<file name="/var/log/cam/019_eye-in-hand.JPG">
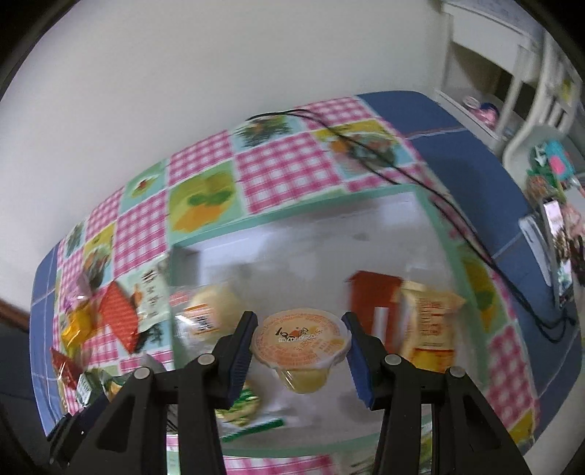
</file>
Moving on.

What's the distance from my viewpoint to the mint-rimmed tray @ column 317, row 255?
0.230 m
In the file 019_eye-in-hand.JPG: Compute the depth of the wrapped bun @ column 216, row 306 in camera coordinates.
0.173 m
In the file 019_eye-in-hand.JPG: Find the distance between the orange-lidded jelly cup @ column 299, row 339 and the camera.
0.100 m
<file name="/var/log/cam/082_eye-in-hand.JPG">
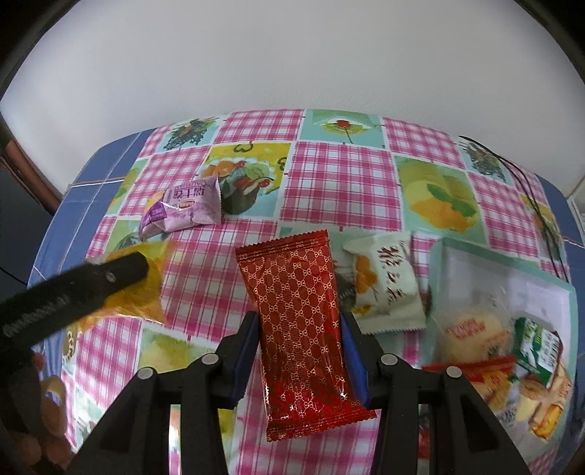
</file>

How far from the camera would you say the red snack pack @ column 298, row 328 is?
0.117 m
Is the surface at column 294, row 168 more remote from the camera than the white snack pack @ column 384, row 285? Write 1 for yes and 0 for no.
1
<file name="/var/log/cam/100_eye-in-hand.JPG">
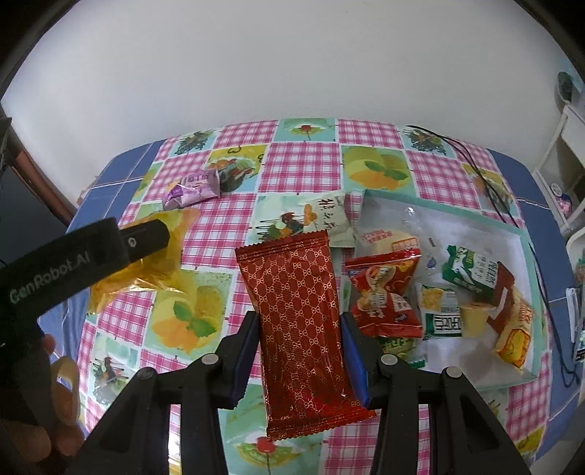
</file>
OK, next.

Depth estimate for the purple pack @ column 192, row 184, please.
0.300 m
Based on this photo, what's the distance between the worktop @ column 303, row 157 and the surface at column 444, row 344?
0.338 m
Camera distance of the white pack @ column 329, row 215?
0.269 m
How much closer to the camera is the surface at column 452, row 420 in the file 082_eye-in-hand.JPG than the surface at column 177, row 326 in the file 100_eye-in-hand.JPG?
0.198 m
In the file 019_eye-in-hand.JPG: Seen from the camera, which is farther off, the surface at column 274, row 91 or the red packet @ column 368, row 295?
the surface at column 274, row 91
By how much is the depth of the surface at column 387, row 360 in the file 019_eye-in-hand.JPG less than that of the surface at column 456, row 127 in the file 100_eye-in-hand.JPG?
0.272 m
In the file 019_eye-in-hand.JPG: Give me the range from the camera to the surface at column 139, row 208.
0.305 m
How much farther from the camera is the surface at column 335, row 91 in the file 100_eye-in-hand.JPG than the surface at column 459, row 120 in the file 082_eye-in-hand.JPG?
0.100 m
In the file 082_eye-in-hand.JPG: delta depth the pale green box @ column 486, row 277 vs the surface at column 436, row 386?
0.111 m
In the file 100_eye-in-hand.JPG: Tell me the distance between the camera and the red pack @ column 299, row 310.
0.121 m
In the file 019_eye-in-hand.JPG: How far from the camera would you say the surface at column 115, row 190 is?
0.344 m
